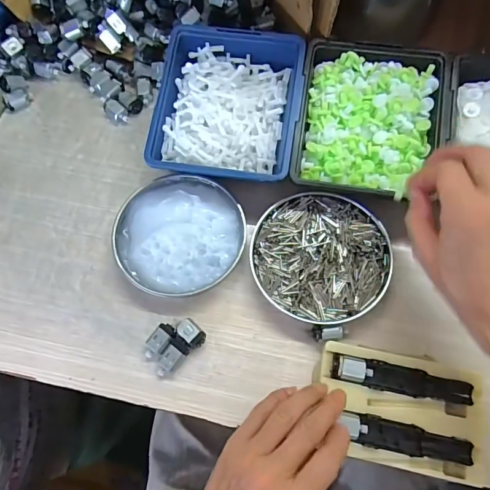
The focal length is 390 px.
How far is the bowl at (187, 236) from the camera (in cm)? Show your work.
Endpoints: (111, 236), (246, 236)
True size ≈ 13.9 cm
Apparent size = 246 - 111 = 135 px
Depth = focal length * true size / apparent size = 390 * 13.9 / 135 = 40.2 cm
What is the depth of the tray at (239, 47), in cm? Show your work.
Endpoints: (238, 30), (217, 177)
True size ≈ 15.9 cm
Apparent size = sqrt((238 - 217)^2 + (177 - 30)^2) = 148 px
Depth = focal length * true size / apparent size = 390 * 15.9 / 148 = 41.9 cm
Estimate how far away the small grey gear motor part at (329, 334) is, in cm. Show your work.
Endpoints: (311, 333), (347, 333)
True size ≈ 3.3 cm
Apparent size = 347 - 311 = 36 px
Depth = focal length * true size / apparent size = 390 * 3.3 / 36 = 35.8 cm
